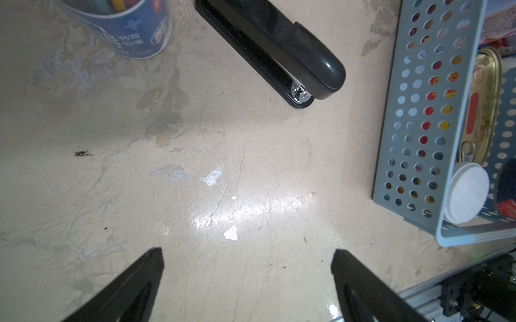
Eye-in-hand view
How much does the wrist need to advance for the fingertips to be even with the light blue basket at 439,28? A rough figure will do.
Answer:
16 cm forward.
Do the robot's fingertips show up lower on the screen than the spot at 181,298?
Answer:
No.
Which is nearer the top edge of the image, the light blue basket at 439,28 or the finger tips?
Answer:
The light blue basket at 439,28.
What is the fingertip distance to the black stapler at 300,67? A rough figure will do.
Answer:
Roughly 14 cm.
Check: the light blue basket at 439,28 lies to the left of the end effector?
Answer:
No.
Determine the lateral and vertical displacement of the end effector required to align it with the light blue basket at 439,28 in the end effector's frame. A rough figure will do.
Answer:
20 cm right / 11 cm up.
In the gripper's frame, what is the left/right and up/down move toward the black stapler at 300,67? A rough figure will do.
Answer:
4 cm right / 8 cm up.
